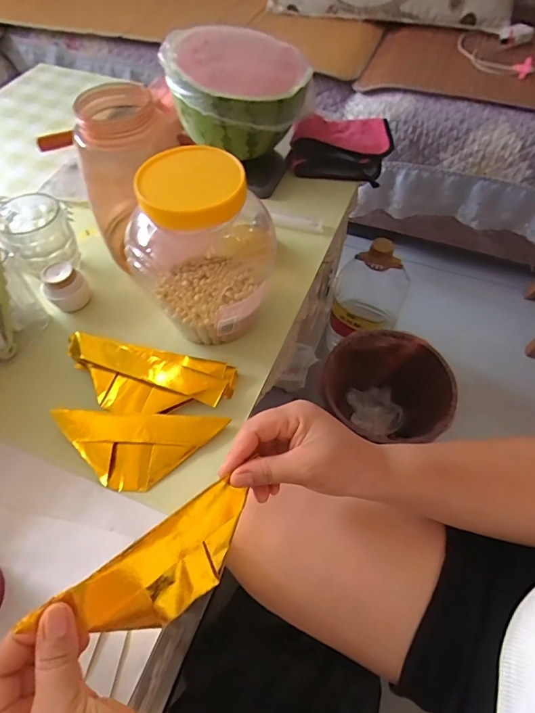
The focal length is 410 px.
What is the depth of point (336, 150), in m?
0.672
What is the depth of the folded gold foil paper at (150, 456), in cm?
41.2
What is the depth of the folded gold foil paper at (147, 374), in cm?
45.1
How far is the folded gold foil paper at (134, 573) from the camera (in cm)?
29.2
